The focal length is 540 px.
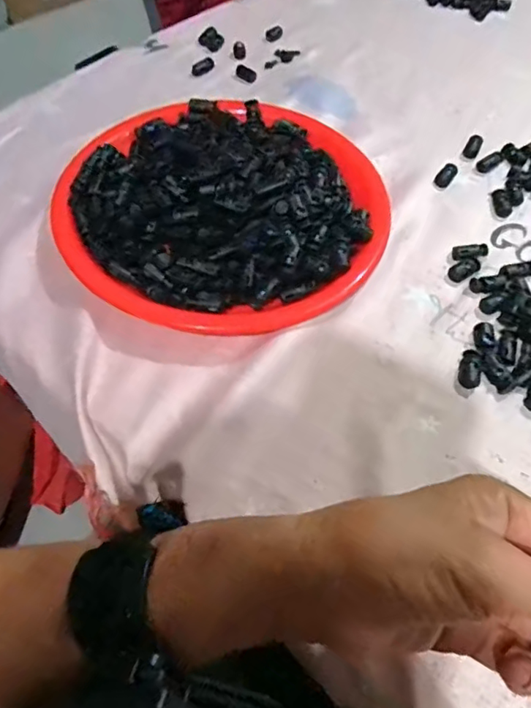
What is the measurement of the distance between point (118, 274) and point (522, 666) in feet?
1.054

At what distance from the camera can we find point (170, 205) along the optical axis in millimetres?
407

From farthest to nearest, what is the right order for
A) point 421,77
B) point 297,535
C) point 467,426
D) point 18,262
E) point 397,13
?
point 397,13 → point 421,77 → point 18,262 → point 467,426 → point 297,535

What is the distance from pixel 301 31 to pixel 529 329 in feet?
1.466

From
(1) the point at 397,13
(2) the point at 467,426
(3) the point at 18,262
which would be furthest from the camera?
(1) the point at 397,13

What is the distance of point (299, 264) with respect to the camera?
38.3cm

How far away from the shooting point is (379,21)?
638 mm

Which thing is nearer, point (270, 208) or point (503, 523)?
point (503, 523)

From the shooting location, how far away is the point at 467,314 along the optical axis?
39.4 cm

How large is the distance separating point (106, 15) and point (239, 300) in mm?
1578

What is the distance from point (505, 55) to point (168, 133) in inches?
16.69

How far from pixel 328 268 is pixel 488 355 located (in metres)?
0.127

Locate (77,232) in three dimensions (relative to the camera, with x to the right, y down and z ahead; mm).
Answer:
(-137, -89, 392)

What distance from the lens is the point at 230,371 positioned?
0.359 metres

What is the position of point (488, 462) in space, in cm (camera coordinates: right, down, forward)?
(13.9, 6.8, 33.4)

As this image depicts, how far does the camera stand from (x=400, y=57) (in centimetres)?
60.4

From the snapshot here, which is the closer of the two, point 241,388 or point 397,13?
point 241,388

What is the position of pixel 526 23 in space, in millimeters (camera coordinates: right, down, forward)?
(316, -401, 650)

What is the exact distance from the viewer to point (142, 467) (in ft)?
1.058

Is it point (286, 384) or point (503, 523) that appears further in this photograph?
point (286, 384)

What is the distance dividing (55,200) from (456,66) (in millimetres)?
469

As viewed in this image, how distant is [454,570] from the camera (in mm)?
184

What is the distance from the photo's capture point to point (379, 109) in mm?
549
